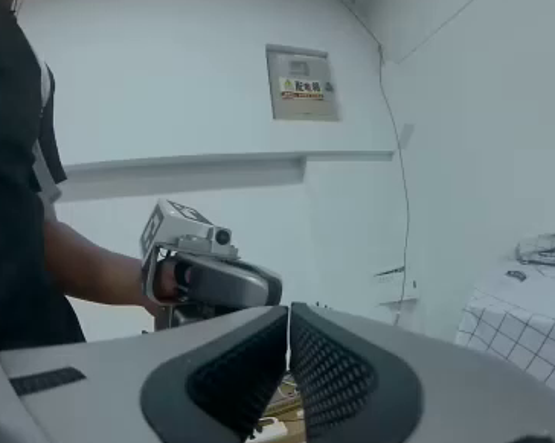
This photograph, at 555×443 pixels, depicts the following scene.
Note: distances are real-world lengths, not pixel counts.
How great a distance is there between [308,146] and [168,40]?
3.918ft

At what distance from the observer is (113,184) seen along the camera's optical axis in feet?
4.154

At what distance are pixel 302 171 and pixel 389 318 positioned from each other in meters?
1.186

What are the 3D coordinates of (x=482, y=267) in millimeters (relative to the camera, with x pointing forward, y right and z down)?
(1037, 1158, 292)

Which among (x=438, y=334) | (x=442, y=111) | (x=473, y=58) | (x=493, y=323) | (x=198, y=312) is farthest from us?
(x=438, y=334)

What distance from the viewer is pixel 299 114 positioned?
54.68 inches

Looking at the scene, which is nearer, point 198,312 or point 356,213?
point 198,312

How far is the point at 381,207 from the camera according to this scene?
4.834 feet

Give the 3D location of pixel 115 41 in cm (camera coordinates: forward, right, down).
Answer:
(111.5, -112.8, -117.3)

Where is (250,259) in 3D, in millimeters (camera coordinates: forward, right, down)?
(1399, -162, 232)

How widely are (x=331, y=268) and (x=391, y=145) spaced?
96.0cm

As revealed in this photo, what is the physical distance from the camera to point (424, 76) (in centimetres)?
120.5

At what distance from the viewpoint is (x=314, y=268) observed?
146.4 centimetres

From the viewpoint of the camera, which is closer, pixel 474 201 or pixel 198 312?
pixel 198 312

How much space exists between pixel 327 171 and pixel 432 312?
126.8cm

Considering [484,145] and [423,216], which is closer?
[484,145]

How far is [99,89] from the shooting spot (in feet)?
3.631

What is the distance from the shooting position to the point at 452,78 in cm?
101.8

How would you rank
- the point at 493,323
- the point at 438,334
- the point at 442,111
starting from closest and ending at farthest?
the point at 493,323
the point at 442,111
the point at 438,334

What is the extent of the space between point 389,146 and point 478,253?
0.907m

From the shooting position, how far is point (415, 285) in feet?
4.751

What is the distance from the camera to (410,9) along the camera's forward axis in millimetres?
1104

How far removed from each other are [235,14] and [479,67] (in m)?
1.653
